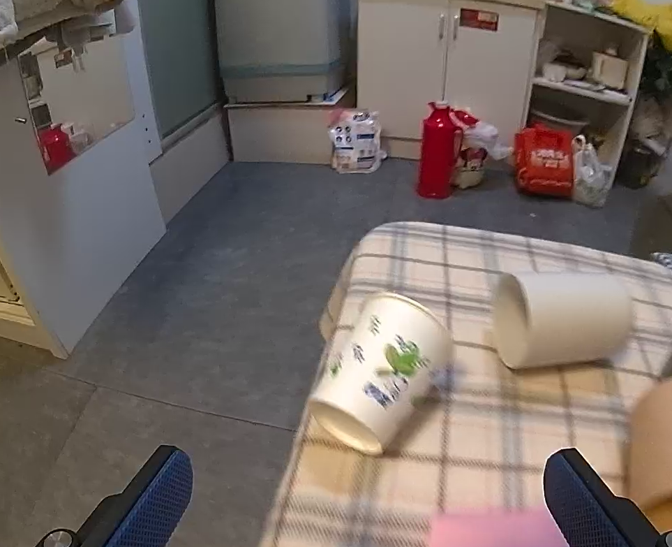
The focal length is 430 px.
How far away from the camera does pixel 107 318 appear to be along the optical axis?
1122 mm

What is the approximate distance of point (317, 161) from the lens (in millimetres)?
1836

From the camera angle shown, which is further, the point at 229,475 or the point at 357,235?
the point at 357,235

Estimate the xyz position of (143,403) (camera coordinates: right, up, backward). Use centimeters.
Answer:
(-45.0, -28.5, -88.9)

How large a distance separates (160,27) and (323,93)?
0.712 m

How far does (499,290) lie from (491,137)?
137.3cm

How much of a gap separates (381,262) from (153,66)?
133.6 cm

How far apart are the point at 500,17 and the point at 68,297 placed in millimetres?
1746

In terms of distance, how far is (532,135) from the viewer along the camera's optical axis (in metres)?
1.532

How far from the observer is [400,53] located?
156.8 centimetres

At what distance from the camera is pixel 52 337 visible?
0.963 meters

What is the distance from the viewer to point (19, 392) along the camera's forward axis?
909 mm

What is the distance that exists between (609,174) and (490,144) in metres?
0.670

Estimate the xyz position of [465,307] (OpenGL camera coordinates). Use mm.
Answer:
(112, -28, -360)

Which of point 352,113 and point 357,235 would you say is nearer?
point 357,235

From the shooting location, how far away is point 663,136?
5.259 feet

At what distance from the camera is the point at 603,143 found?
1.707m

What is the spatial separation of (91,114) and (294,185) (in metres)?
0.862

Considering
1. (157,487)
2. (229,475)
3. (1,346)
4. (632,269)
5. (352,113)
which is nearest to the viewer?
(157,487)

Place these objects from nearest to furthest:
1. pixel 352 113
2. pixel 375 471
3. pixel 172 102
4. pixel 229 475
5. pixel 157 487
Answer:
pixel 157 487 → pixel 375 471 → pixel 229 475 → pixel 172 102 → pixel 352 113

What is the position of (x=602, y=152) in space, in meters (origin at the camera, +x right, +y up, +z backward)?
(1.246, 0.620, -1.713)

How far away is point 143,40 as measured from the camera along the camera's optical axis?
119.4cm

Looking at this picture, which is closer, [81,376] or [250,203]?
[81,376]
